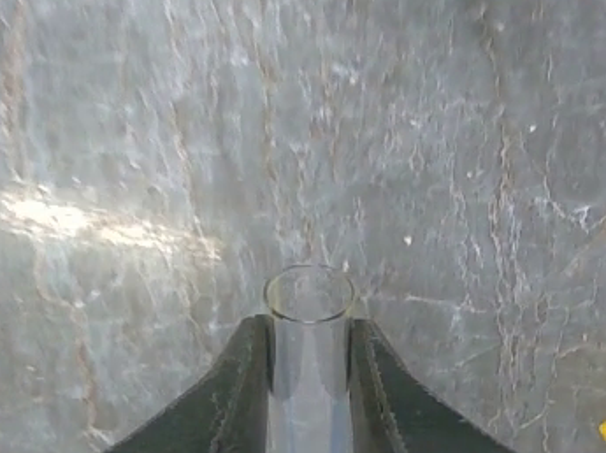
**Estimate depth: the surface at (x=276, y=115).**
25.7 centimeters.

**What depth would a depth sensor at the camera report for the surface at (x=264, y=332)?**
13.8 centimeters.

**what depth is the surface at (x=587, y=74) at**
25.6 centimeters.

